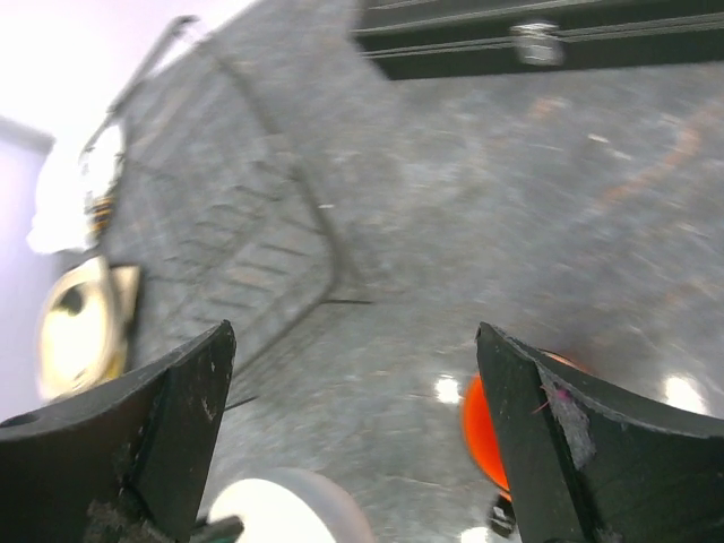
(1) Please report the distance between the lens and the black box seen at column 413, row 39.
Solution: About 388 mm from the camera.
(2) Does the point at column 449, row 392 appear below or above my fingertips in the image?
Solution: The point at column 449, row 392 appears below the fingertips in the image.
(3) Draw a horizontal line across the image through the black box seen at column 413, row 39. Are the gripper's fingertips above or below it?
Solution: The gripper's fingertips appear below the black box seen at column 413, row 39 in the image.
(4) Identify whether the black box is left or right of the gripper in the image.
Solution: Right, judging by the image.
